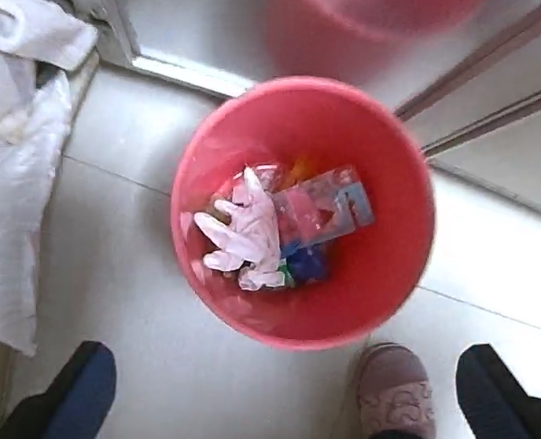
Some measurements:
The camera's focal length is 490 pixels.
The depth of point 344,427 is 21.7 inches.
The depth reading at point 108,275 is 20.5 inches.
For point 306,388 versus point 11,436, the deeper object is point 306,388.
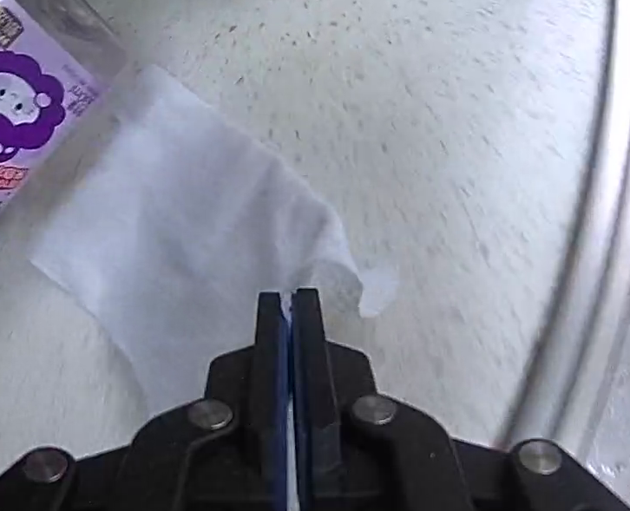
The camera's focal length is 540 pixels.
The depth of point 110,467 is 2.9 inches.
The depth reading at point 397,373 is 7.0 inches.
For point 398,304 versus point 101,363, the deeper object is point 101,363.
